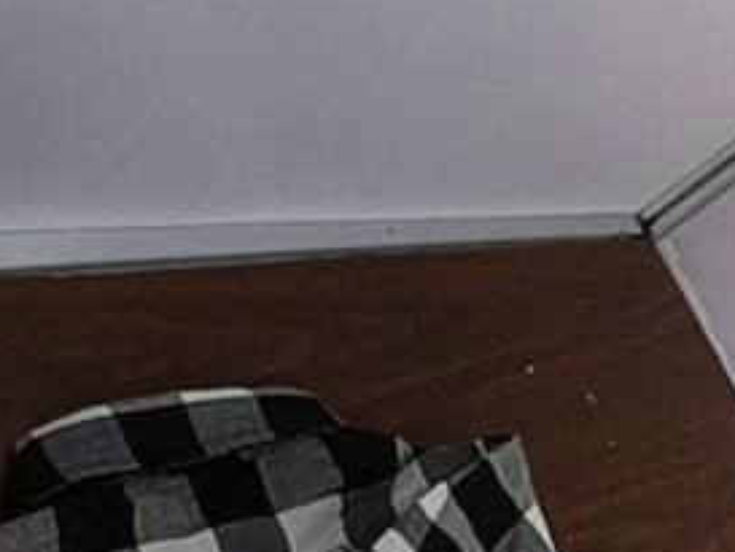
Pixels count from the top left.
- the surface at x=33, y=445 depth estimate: 36.9 centimeters.
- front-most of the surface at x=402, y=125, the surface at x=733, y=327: The surface at x=402, y=125.
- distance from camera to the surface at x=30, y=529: 33.3 centimeters.
